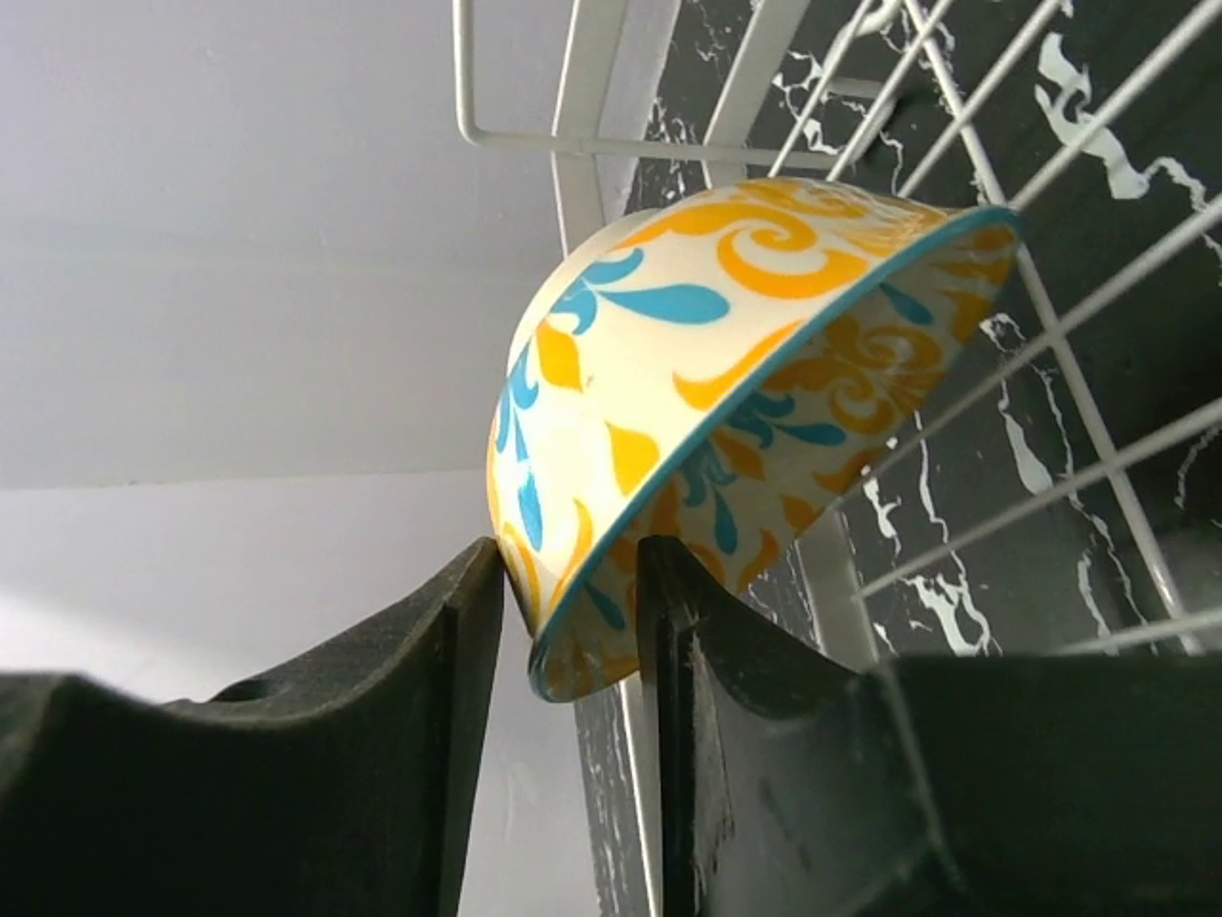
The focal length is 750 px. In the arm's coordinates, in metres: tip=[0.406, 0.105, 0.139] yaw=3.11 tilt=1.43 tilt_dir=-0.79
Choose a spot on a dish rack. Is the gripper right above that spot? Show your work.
Dish rack: pixel (1177, 625)
Going straight down, the gripper lands at: (1095, 524)
Error right in the image: about 0.022 m
Error up in the image: about -0.017 m
Image right, in the arm's axes = (cos(yaw), sin(yaw)) = (cos(3.11), sin(3.11)) = (-1.000, 0.032)
Image up, in the arm's axes = (-sin(yaw), cos(yaw)) = (-0.032, -1.000)
Move = error right * image right + error up * image up = 0.022 * (-1.000, 0.032) + (-0.017) * (-0.032, -1.000) = (-0.021, 0.018) m
New position = tip + move = (0.406, 0.105) + (-0.021, 0.018) = (0.385, 0.123) m
Length of the move = sqrt((-0.021)^2 + 0.018^2) = 0.028 m
Lined up (within 0.02 m)? 0.028 >= 0.02, so no
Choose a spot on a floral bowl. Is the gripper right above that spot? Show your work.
Floral bowl: pixel (715, 363)
Going straight down, the gripper lands at: (1095, 524)
Error right in the image: about 0.050 m (measured parallel to the ground, though from here the point appears left of the landing spot)
Error up in the image: about 0.037 m
Image right, in the arm's axes = (cos(yaw), sin(yaw)) = (cos(3.11), sin(3.11)) = (-1.000, 0.032)
Image up, in the arm's axes = (-sin(yaw), cos(yaw)) = (-0.032, -1.000)
Move = error right * image right + error up * image up = 0.050 * (-1.000, 0.032) + 0.037 * (-0.032, -1.000) = (-0.051, -0.035) m
New position = tip + move = (0.406, 0.105) + (-0.051, -0.035) = (0.355, 0.070) m
Length of the move = sqrt((-0.051)^2 + (-0.035)^2) = 0.062 m
Lined up (within 0.02 m)? 0.062 >= 0.02, so no
